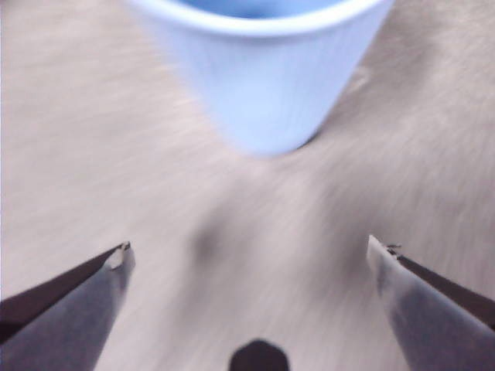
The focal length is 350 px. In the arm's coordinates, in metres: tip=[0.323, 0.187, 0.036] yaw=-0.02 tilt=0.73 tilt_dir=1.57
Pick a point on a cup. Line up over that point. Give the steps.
Cup: at (268, 65)
Where the gripper would land: (253, 262)
Error right in the picture ≈ 0.003 m
Error up in the picture ≈ 0.032 m
Picture right, in the arm's axes = (cos(yaw), sin(yaw)) = (cos(-0.02), sin(-0.02)) = (1.000, -0.020)
Picture up, in the arm's axes = (-sin(yaw), cos(yaw)) = (0.020, 1.000)
Move = error right * picture right + error up * picture up = 0.003 * (1.000, -0.020) + 0.032 * (0.020, 1.000) = (0.004, 0.032) m
New position = tip + move = (0.323, 0.187) + (0.004, 0.032) = (0.327, 0.219) m
Distance to move = sqrt(0.004^2 + 0.032^2) = 0.032 m
Lined up already (within 0.02 m)? 0.032 >= 0.02, so no
